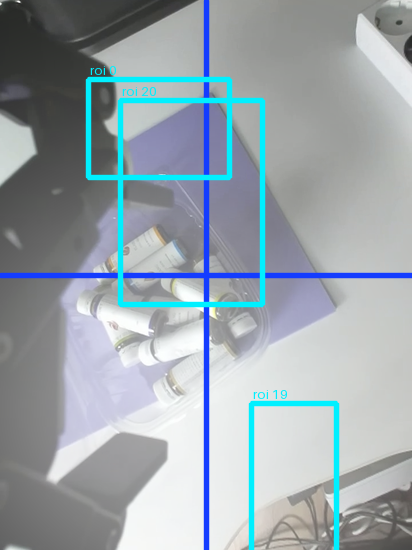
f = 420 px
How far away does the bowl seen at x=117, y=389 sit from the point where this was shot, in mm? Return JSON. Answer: {"estimate_mm": 390}
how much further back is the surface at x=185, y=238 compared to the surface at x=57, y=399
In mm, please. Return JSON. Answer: {"estimate_mm": 305}
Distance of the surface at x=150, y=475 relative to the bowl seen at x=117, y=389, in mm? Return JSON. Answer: {"estimate_mm": 257}
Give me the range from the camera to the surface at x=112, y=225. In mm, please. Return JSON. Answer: {"estimate_mm": 423}
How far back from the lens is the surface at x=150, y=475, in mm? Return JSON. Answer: {"estimate_mm": 144}
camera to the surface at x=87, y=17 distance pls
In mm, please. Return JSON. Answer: {"estimate_mm": 460}
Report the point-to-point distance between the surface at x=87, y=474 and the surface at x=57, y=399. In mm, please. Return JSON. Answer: {"estimate_mm": 53}
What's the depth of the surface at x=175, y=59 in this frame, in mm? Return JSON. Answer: {"estimate_mm": 453}
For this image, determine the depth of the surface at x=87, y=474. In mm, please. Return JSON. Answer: {"estimate_mm": 138}
